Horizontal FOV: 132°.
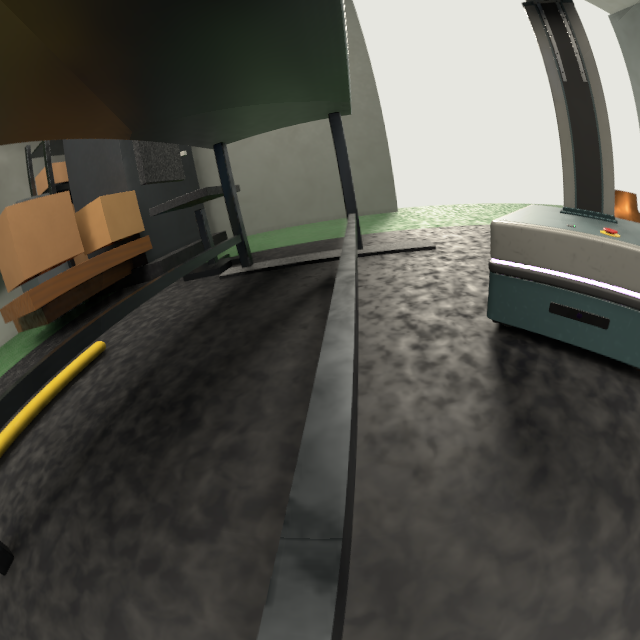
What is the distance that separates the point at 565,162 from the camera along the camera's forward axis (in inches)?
17.64

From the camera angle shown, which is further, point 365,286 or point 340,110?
point 340,110

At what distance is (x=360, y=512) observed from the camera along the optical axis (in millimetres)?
288

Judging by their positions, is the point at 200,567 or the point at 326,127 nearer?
the point at 200,567

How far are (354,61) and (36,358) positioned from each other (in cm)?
390.8

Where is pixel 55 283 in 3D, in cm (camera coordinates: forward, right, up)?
(109.5, -154.7, 21.4)

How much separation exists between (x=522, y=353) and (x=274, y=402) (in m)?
0.523

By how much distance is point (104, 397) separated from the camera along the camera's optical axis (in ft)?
1.965

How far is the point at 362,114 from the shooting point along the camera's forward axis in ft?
8.105

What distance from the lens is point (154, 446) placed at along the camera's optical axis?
432 mm

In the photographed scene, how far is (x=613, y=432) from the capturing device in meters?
0.238

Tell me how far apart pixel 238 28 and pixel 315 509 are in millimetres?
711

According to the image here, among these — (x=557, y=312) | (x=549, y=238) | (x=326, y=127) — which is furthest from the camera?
(x=326, y=127)

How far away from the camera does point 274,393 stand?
1.756ft

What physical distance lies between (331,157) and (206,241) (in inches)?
75.15

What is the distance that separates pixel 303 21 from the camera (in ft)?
1.076

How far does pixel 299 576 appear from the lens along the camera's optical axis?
85mm

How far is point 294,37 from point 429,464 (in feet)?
2.814

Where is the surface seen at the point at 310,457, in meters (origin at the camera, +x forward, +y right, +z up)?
(0.149, -0.006, -0.080)

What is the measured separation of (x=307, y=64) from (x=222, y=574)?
42.16 inches

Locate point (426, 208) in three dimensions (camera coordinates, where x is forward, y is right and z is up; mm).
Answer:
(2981, 1274, 1334)

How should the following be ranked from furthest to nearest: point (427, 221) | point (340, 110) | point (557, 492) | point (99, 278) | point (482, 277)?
point (427, 221), point (99, 278), point (340, 110), point (482, 277), point (557, 492)

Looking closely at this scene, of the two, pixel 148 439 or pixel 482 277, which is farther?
pixel 482 277
